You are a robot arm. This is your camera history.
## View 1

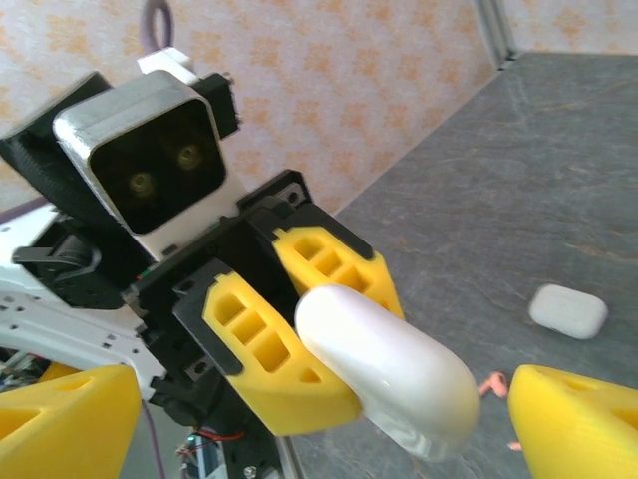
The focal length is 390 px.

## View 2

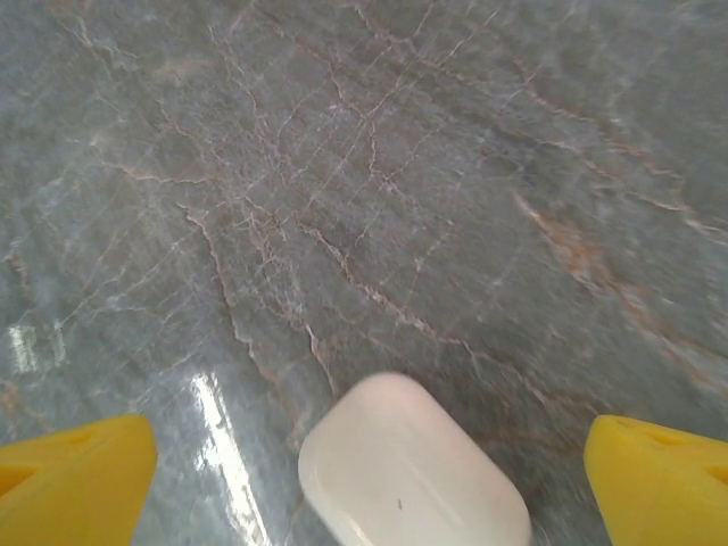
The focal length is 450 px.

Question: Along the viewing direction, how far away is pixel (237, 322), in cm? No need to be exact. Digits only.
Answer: 15

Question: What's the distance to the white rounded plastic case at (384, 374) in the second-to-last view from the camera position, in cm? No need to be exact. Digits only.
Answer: 10

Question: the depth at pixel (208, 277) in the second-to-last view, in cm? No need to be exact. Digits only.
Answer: 15

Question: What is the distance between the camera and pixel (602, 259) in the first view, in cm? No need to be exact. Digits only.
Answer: 40

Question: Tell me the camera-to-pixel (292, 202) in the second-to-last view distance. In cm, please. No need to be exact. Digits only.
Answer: 19

